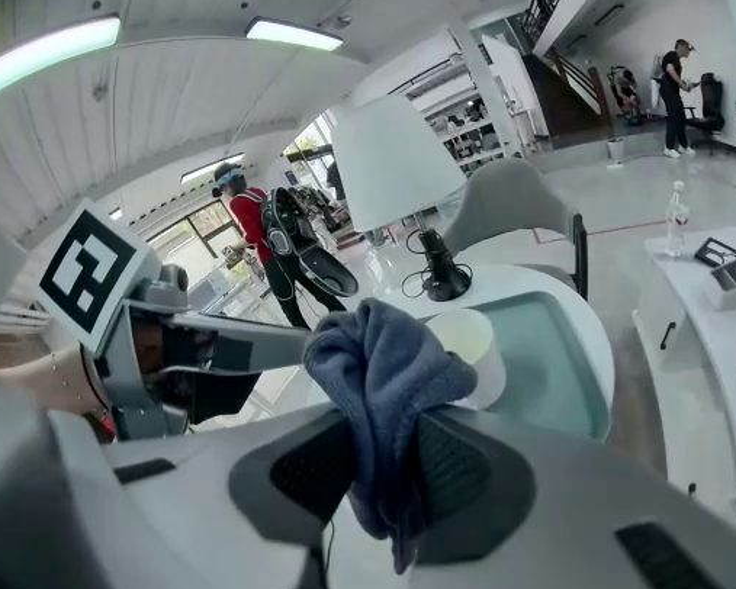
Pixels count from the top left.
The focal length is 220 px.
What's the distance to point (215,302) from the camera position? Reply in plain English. The camera is 1813 mm from point (215,302).
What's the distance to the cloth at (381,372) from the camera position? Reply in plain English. The camera is 96 mm from the cloth at (381,372).
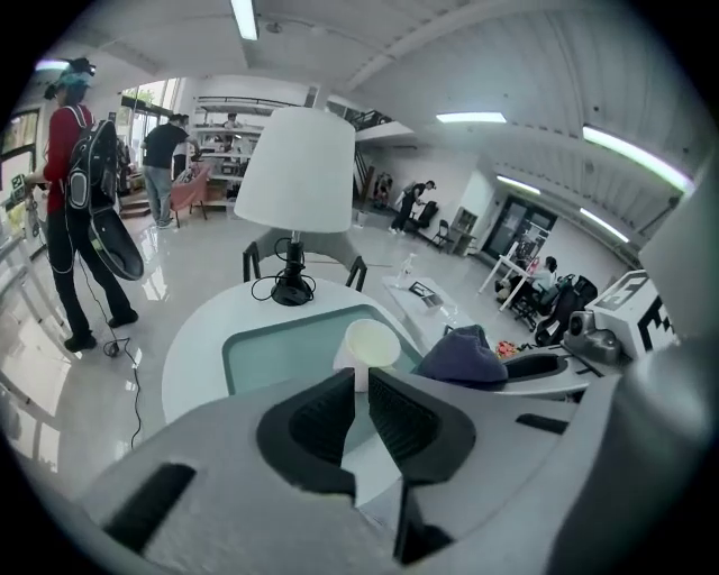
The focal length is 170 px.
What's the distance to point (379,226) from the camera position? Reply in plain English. The camera is 4156 mm from point (379,226).
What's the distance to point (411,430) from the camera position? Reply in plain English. The camera is 62 mm from point (411,430).
